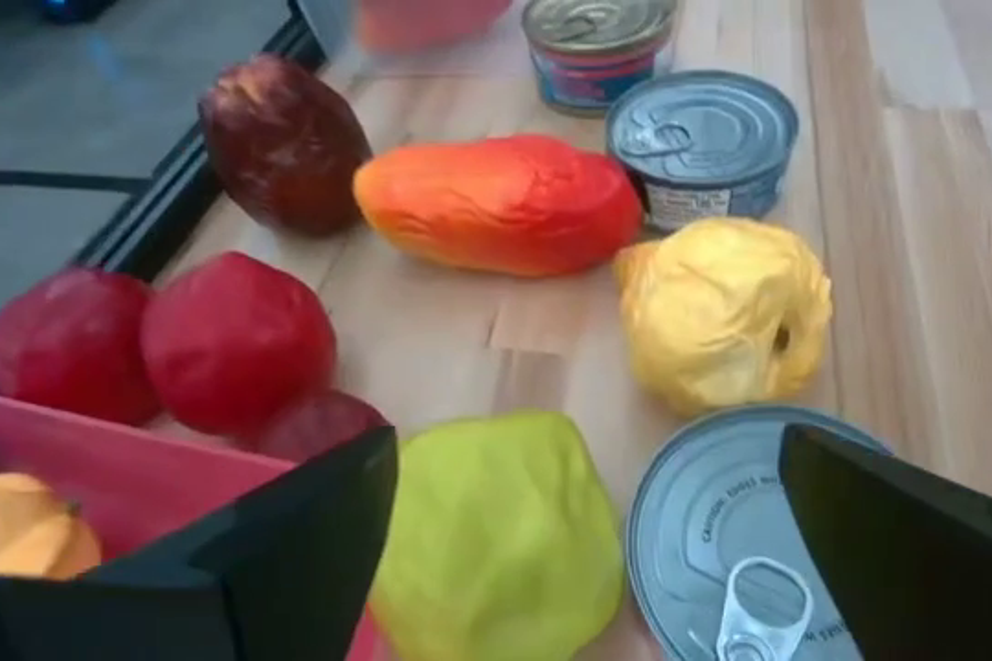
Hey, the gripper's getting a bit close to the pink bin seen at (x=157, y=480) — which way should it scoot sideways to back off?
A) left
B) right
B
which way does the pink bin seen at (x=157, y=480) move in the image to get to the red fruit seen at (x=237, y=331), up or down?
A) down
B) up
B
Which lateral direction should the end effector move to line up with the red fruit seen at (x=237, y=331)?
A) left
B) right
A
